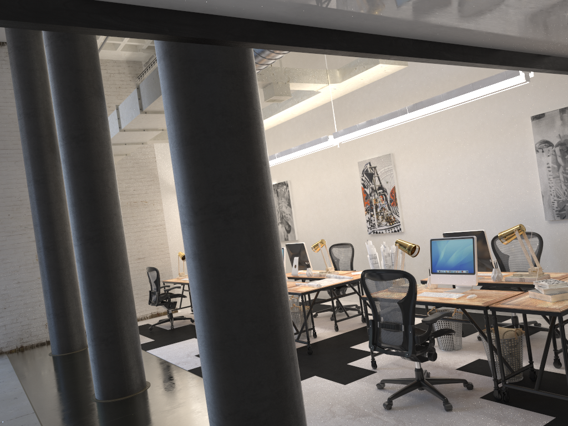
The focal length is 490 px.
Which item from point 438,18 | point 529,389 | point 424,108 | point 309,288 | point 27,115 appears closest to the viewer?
point 438,18

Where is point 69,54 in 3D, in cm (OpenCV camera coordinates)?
(-220, -171, 504)

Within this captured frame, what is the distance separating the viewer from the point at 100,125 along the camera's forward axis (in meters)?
5.17

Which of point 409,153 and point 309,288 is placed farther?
point 409,153

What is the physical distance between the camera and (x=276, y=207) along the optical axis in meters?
10.1

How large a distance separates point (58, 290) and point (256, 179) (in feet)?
20.5

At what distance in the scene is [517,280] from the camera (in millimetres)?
4408

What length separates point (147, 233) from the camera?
989cm

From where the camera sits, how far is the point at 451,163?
6.52 meters

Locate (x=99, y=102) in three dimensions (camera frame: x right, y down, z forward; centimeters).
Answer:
(-195, -124, 519)

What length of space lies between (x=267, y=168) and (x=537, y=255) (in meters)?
3.76

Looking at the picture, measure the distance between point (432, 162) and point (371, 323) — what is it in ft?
11.3

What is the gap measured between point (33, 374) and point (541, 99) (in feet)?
23.5

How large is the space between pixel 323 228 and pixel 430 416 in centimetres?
555

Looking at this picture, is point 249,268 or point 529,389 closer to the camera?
point 249,268

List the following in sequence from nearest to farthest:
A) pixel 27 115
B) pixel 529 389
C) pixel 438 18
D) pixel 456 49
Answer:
pixel 438 18 → pixel 456 49 → pixel 529 389 → pixel 27 115

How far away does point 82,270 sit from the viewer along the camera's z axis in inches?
200

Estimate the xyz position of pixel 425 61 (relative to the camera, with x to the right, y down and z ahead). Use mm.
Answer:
(645, -725, 2246)

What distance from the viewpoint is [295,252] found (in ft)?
23.8

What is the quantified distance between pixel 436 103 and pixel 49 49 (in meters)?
3.94

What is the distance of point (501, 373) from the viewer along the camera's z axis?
3.64m

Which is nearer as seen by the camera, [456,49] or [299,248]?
[456,49]

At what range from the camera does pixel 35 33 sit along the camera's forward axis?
25.5 ft
